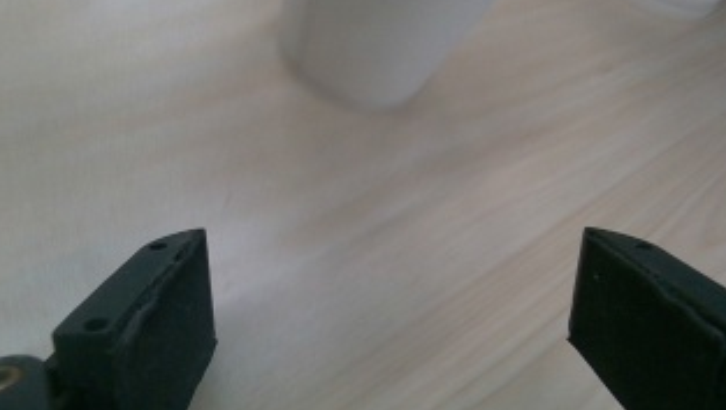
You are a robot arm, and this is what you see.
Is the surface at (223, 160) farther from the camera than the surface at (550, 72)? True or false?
False
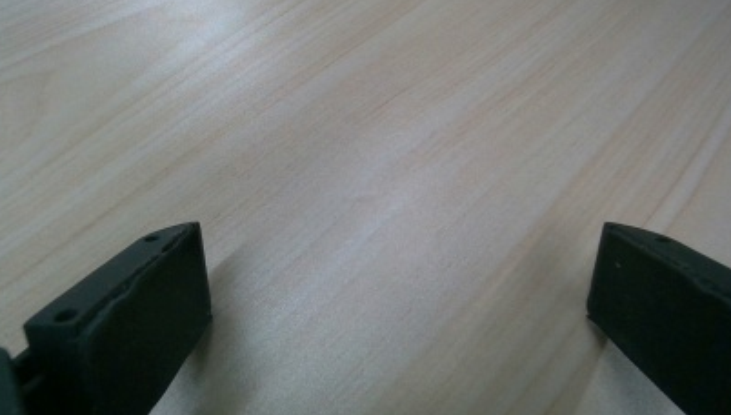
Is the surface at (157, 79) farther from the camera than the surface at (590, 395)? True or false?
True
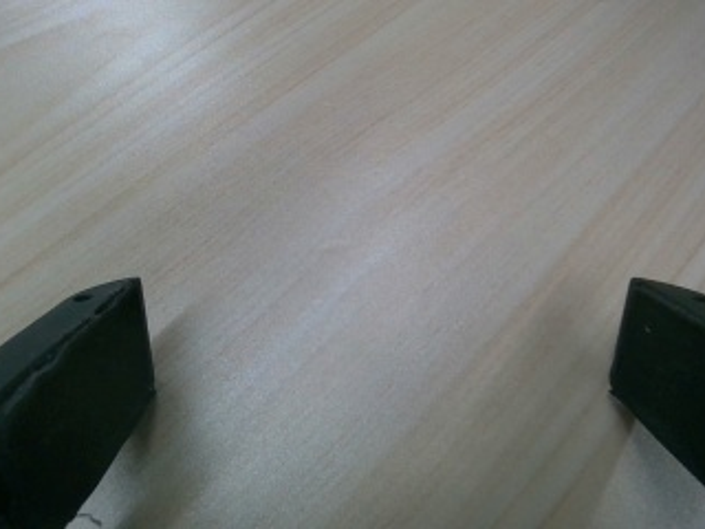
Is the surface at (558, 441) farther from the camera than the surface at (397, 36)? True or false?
False
